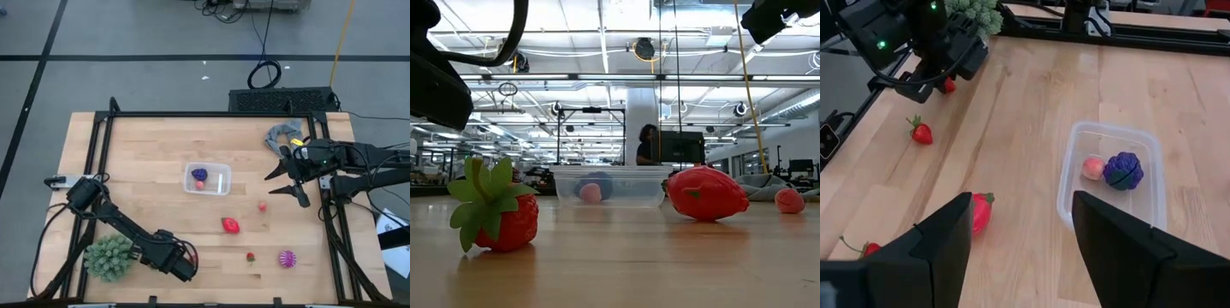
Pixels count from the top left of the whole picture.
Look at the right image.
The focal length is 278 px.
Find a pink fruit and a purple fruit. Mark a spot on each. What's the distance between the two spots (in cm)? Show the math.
Pink fruit: pixel (1092, 168), depth ≈ 38.8 cm
Purple fruit: pixel (1122, 169), depth ≈ 36.3 cm
Offset in the image plane ≈ 3.2 cm
Depth offset = 38.8 - 36.3 = 2.5 cm
Total distance = √(offset in the image plane² + depth offset²) = √(3.2² + 2.5²) = 4.1 cm
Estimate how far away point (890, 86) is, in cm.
55.8
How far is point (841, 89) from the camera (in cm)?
197.4
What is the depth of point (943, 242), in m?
0.07
